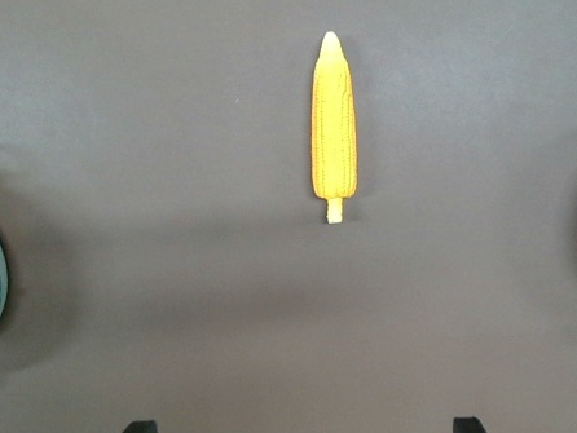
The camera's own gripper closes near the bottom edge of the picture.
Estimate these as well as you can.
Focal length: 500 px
Move the end effector until it points at the corn — how far in each direction, sideways and vertical? Measure in millimeters.
6 millimetres to the right, then 164 millimetres up
I want to know how far the corn is from the camera. Measure in millimeters.
around 538 millimetres
